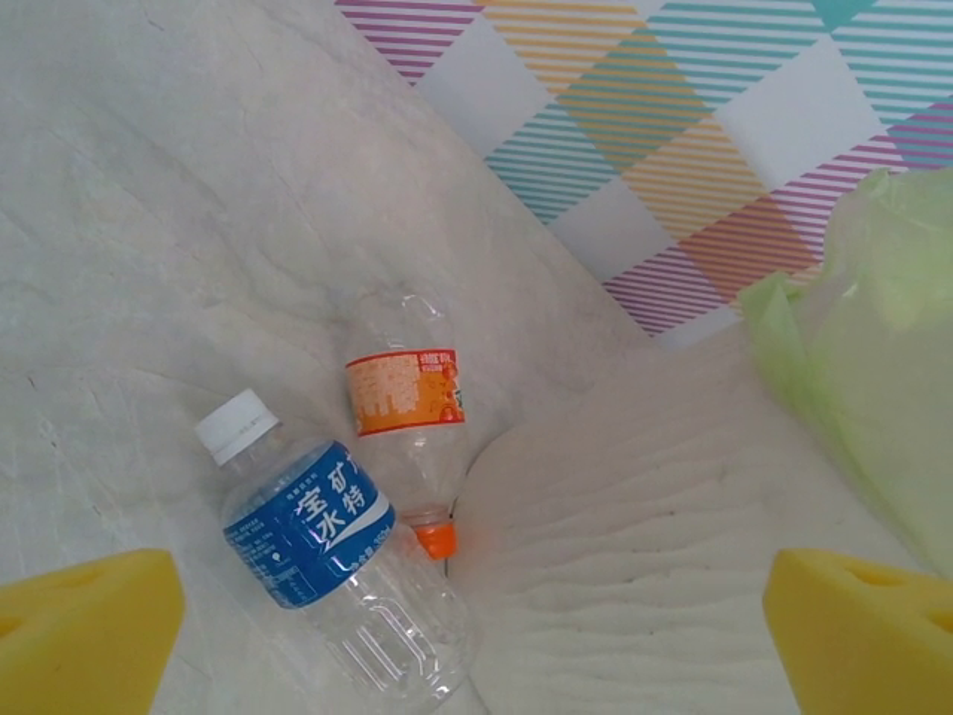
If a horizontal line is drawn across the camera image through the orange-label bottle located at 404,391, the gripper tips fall below it.
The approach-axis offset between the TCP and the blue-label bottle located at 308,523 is 115 millimetres.
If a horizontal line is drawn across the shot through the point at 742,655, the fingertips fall above it.
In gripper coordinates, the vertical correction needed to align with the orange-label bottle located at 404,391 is 79 millimetres down.
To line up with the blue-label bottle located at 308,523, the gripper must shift left.
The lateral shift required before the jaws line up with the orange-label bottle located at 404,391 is 34 millimetres left.
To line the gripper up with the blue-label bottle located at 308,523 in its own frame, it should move 65 millimetres left and 90 millimetres down.
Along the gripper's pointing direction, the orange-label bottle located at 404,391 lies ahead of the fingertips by 203 millimetres.
